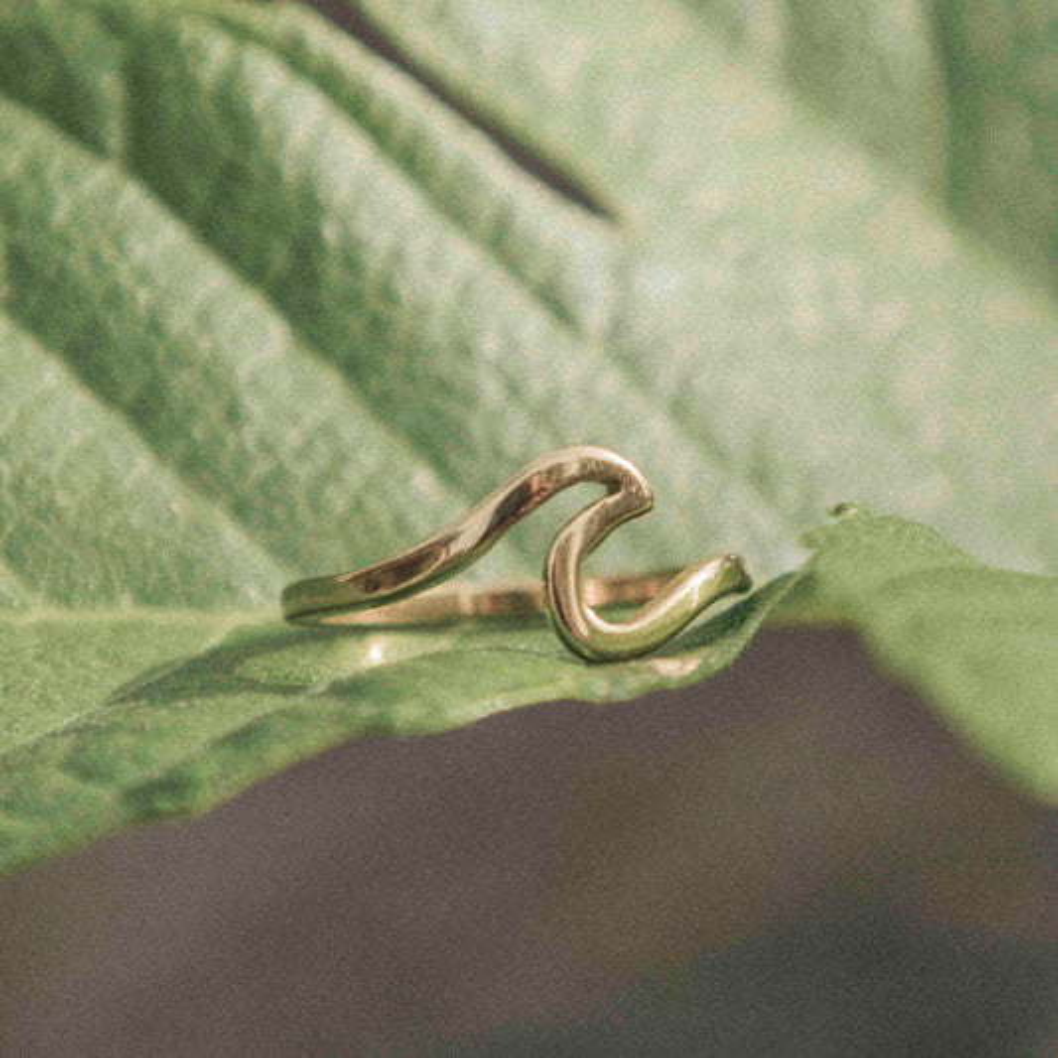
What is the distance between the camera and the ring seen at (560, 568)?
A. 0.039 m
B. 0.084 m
B
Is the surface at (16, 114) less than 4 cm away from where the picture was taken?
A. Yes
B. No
B
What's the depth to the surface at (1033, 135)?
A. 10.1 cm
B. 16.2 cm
A
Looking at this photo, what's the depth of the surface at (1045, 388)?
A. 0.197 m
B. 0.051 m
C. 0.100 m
C
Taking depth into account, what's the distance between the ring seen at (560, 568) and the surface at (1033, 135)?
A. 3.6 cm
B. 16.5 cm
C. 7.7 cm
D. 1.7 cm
A
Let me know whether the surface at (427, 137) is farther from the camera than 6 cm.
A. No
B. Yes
B
